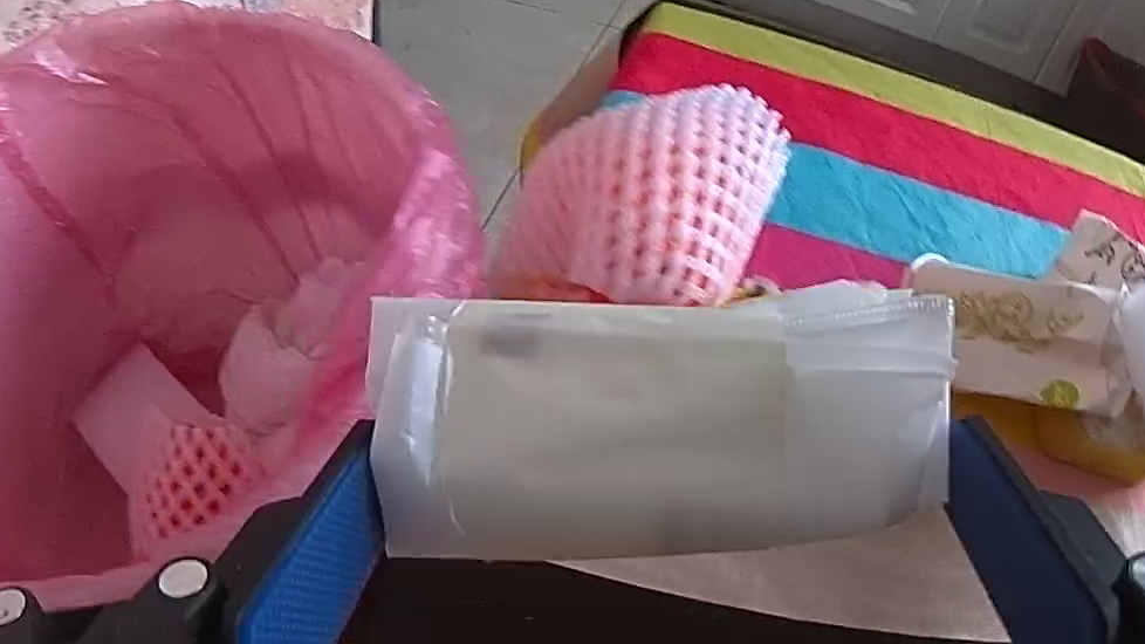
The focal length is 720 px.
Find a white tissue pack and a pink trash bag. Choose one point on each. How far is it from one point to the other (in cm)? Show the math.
White tissue pack: pixel (794, 417), depth ~ 10.6 cm
Pink trash bag: pixel (144, 175), depth ~ 26.4 cm
Offset in the image plane ~ 26.3 cm
Depth offset = 26.4 - 10.6 = 15.8 cm
Total distance = sqrt(offset in the image plane**2 + depth offset**2) = sqrt(26.3**2 + 15.8**2) = 30.7 cm
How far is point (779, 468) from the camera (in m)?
0.10
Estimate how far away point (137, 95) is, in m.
0.24
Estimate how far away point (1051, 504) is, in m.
0.08
